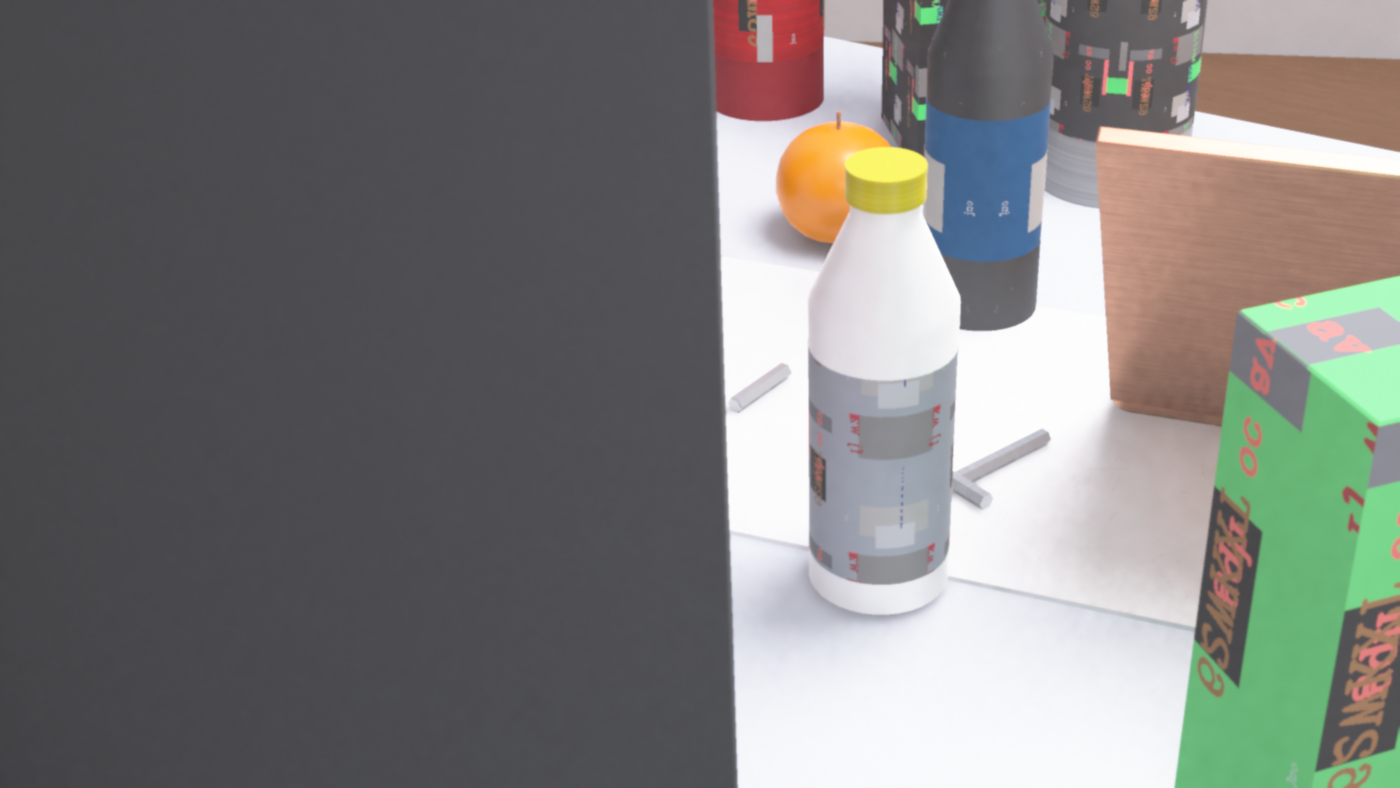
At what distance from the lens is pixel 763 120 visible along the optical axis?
46.79 inches

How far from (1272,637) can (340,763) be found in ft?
0.93

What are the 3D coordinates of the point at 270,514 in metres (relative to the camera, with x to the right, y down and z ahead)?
(-0.104, 0.029, 0.454)

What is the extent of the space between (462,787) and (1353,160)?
390mm

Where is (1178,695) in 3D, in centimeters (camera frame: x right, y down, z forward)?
(18.2, 11.5, 71.2)

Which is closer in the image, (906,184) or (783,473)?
(906,184)

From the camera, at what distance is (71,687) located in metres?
0.49

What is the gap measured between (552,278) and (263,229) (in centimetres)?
6.5

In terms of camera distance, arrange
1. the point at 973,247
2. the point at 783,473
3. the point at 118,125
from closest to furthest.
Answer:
the point at 118,125 → the point at 783,473 → the point at 973,247

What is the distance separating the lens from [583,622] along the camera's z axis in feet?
1.51

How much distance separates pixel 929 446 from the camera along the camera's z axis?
719 millimetres

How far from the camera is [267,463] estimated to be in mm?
446

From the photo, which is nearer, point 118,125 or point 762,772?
point 118,125

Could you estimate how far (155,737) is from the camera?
0.50 metres

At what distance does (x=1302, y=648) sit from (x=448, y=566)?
26.5 centimetres

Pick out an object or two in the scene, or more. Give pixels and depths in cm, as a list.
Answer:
- hex key [993, 465]: 83.5 cm
- bottle [882, 396]: 70.1 cm

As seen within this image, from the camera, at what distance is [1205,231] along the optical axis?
0.72 metres

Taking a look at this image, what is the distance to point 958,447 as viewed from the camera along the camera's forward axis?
0.86 meters
